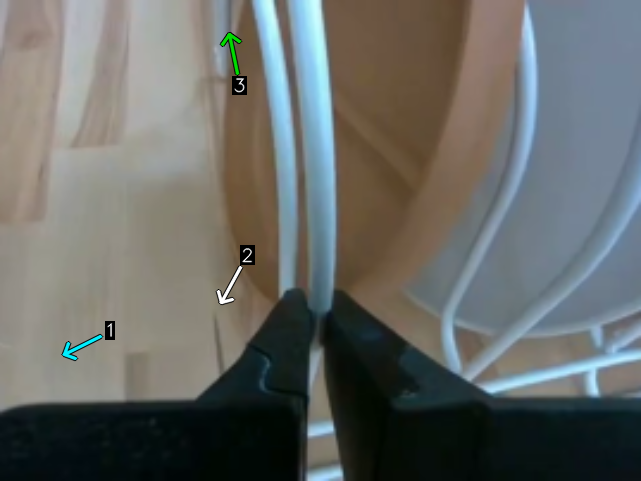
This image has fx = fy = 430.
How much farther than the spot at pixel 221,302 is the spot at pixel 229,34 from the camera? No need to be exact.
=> The spot at pixel 229,34 is farther by 89 mm.
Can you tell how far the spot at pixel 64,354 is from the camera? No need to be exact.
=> It's 198 mm away.
